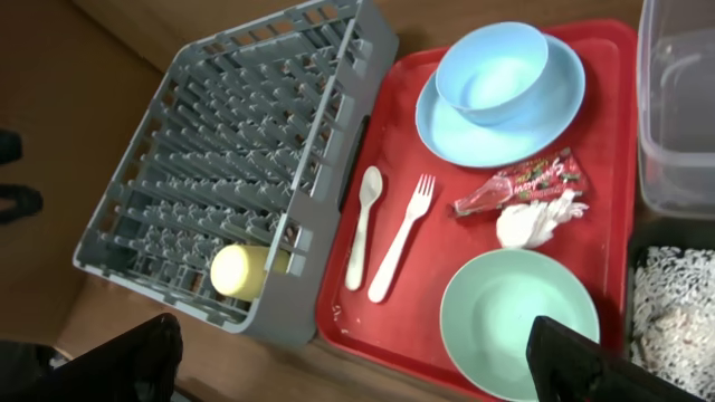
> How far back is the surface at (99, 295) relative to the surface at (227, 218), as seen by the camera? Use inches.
How much farther the surface at (99, 295) is than the surface at (227, 218) from the camera: 6.8 in.
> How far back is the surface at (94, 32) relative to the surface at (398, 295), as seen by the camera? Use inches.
How much farther the surface at (94, 32) is than the surface at (398, 295) from the camera: 16.9 in.
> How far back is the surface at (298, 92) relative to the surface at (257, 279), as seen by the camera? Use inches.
How much farther the surface at (298, 92) is than the surface at (257, 279) from the camera: 9.2 in.
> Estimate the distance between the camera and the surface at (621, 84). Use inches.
In camera coordinates, the surface at (621, 84) has a depth of 14.3 in.
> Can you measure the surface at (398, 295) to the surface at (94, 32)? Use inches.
Between the surface at (398, 295) and the surface at (94, 32), the distance is 36.2 in.
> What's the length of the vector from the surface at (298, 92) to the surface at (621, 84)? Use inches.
The straight-line distance between the surface at (298, 92) and the surface at (621, 84) is 18.1 in.
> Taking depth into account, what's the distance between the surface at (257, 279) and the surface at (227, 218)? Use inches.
The real-world distance between the surface at (257, 279) and the surface at (227, 218) is approximately 7.7 in.
